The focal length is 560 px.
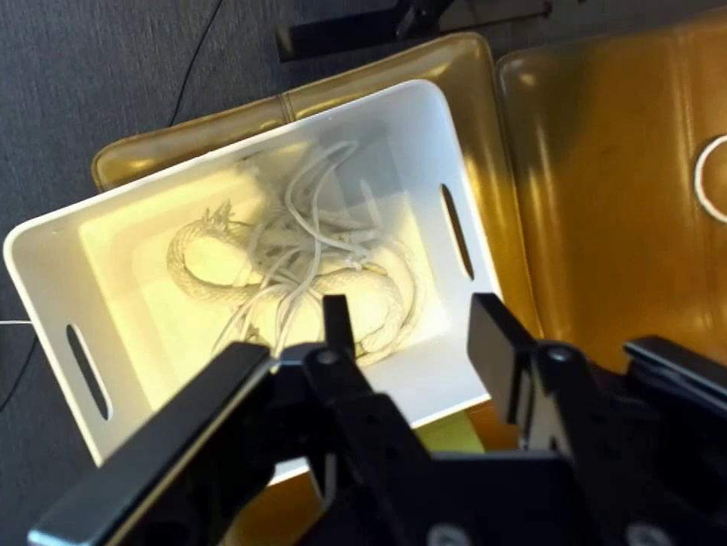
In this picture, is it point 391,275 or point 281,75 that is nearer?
point 391,275

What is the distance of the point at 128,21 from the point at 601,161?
913mm

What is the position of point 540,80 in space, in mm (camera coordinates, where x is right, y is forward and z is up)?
(194, 631, 213)

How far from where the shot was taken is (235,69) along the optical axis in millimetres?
1089

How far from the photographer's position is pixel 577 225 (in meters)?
0.668

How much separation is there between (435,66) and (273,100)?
180 mm

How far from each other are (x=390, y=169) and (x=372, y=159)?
0.074 ft

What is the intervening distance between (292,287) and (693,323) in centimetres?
49.0

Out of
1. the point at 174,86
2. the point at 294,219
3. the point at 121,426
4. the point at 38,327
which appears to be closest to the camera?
the point at 38,327

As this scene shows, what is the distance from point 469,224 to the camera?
500 millimetres

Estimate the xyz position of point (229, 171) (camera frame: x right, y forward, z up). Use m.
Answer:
(-0.144, 0.585, 0.109)

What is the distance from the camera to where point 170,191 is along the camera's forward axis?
0.583m

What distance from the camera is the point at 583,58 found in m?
0.643

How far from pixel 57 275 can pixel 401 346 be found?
380mm

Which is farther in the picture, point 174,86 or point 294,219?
point 174,86

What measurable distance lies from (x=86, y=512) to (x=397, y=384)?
1.775 feet

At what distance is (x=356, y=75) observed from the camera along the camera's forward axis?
0.613 metres

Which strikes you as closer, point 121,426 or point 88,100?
point 121,426

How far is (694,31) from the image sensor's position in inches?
26.05

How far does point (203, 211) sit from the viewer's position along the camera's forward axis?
59.4 centimetres

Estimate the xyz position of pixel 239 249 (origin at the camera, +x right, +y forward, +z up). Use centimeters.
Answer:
(-13.7, 60.4, 2.6)

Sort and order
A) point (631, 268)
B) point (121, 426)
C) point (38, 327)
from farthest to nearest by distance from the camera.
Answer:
point (631, 268)
point (121, 426)
point (38, 327)

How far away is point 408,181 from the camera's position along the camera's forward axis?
0.620 meters
